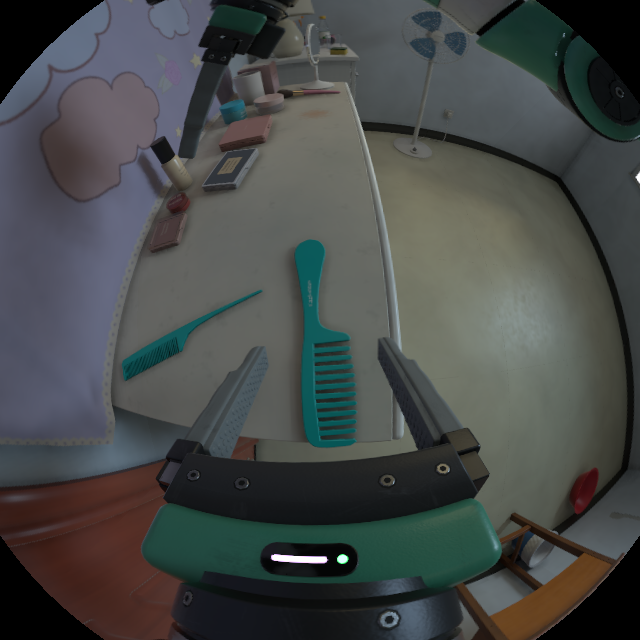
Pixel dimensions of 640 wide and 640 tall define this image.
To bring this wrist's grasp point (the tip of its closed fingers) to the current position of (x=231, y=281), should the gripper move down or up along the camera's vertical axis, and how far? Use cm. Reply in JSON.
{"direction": "up", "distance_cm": 6.7}

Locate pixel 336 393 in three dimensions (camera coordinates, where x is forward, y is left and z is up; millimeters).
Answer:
(198, -15, -65)

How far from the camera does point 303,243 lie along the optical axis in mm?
248

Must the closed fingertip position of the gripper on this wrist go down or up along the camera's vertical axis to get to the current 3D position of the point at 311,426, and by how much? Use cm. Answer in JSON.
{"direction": "down", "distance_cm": 7.0}

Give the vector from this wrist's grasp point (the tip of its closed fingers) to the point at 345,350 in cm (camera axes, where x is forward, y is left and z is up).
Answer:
(4.4, -2.2, -0.4)

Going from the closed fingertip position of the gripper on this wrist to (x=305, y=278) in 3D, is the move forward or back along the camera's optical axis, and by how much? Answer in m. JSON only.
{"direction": "forward", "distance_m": 0.067}

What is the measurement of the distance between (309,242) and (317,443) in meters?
0.205

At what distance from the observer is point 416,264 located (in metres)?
1.075

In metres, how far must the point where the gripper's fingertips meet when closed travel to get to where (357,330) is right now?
0.064

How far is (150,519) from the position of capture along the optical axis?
0.231 metres

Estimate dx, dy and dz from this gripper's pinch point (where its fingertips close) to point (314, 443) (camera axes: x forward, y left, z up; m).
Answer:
(0.019, 0.006, -0.085)

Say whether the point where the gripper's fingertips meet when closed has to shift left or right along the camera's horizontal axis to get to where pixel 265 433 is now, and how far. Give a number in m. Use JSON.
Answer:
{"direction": "left", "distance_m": 0.052}

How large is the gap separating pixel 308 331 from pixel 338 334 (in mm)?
28

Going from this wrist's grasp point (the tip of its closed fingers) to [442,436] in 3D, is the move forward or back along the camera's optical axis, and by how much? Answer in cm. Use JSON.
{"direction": "back", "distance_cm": 10.0}

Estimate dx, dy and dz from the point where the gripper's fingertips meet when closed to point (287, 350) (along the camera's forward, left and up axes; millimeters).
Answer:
(51, 32, -5)

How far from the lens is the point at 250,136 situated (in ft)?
1.046

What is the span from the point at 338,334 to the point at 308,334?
0.028 meters

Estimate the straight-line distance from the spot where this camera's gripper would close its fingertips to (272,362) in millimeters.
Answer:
69

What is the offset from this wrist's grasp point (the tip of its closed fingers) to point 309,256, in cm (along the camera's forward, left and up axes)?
(7.5, 1.3, 9.2)

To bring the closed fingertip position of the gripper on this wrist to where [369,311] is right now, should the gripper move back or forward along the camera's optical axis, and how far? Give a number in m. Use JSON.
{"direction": "forward", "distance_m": 0.058}
